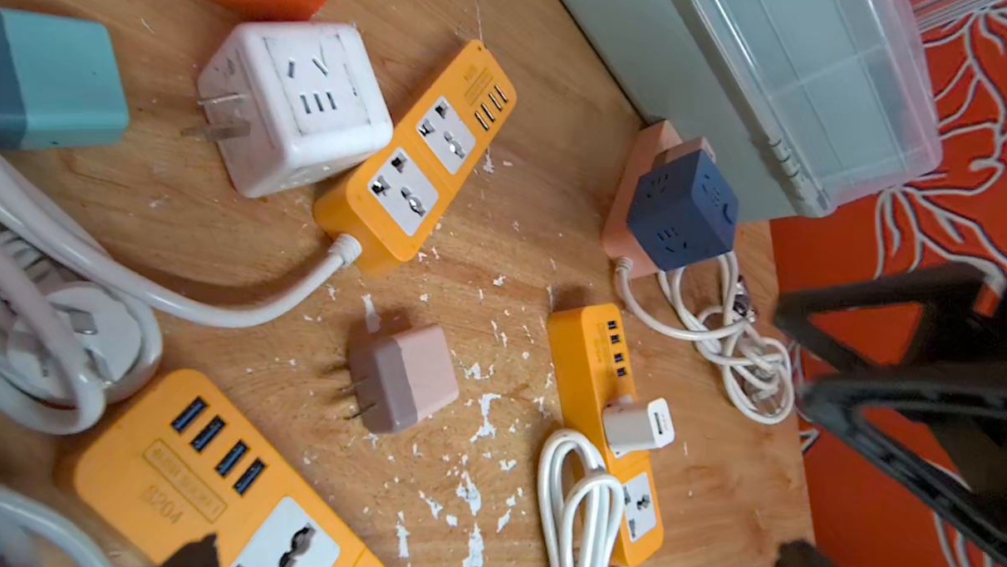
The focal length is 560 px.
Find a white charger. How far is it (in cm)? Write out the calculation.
Position in the image: (637, 425)
Edges: (604, 434), (670, 417)
Span in pixels = √((670 − 604)² + (434 − 417)²) = 68 px
Physical span ≈ 4.2 cm
Distance = focal length × physical span / span in pixels = 560 × 4.2 / 68 = 34.6 cm
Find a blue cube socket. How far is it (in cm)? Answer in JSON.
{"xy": [675, 208], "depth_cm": 40.8}
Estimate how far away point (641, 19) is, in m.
0.47
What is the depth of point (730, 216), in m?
0.43
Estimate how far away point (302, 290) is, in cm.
25.5
